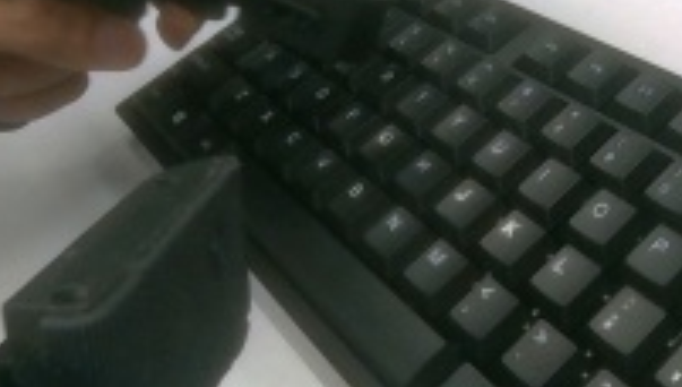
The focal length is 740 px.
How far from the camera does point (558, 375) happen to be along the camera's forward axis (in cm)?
16.2

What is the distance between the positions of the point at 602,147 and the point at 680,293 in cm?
4.9

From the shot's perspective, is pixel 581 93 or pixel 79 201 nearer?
pixel 581 93

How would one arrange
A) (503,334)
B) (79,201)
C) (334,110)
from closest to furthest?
(503,334), (334,110), (79,201)

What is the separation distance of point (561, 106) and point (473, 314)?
0.242 feet

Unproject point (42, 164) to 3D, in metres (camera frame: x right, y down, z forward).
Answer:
(-0.121, -0.013, 0.326)

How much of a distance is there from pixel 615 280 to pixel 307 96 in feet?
0.420

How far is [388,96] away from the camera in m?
0.243

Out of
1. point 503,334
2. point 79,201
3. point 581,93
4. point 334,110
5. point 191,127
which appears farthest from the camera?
point 79,201

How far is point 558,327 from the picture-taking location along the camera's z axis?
0.174m

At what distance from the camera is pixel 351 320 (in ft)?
0.642

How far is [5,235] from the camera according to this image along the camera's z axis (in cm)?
30.3

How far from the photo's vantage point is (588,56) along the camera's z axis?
0.219 meters

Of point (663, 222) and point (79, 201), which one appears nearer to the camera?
point (663, 222)

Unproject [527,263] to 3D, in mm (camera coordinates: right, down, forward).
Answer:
(48, 18, 185)

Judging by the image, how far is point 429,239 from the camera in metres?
0.203

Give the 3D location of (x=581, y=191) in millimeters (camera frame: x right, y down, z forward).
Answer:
(65, 0, 192)

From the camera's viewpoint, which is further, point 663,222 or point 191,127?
point 191,127

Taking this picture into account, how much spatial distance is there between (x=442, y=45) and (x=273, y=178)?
72 millimetres

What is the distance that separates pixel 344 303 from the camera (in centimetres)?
20.0

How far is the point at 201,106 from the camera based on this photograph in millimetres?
285
